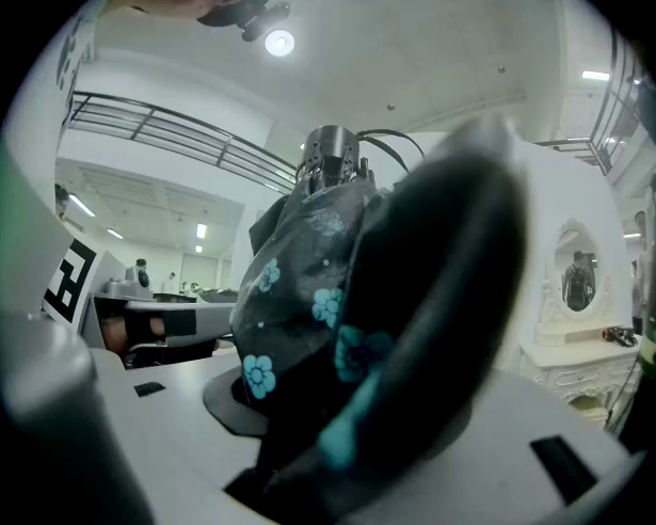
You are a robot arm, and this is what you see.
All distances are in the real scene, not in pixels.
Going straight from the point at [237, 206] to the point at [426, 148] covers 283cm.
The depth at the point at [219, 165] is 214cm.
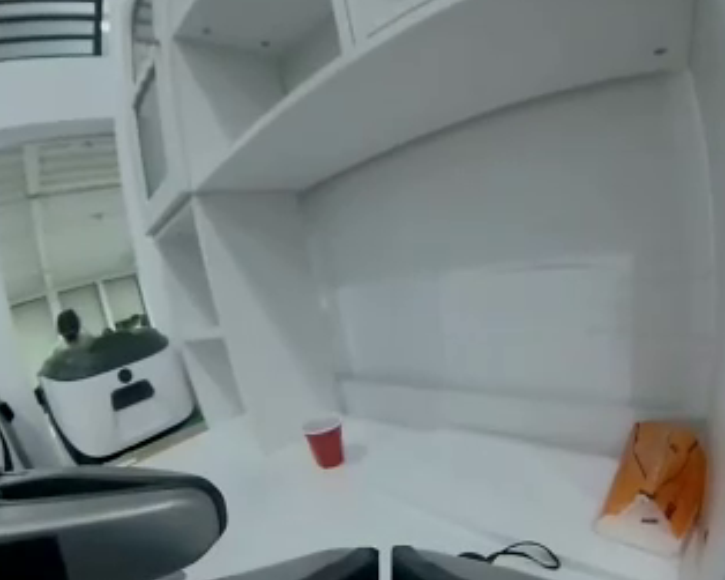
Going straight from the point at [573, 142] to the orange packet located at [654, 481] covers 43cm.
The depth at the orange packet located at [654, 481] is 25cm.
